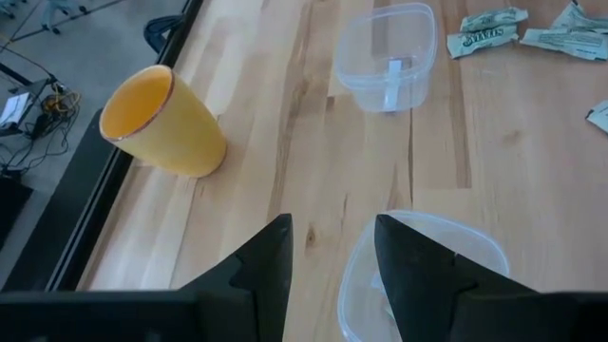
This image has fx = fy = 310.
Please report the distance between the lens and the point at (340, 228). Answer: Approx. 10.2 inches.
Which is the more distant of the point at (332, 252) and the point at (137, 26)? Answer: The point at (137, 26).
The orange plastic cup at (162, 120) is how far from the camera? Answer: Approx. 10.3 inches.
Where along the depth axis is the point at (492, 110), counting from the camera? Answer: Approx. 10.0 inches.
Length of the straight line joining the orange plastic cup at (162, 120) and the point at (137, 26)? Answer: Approx. 131.5 inches.
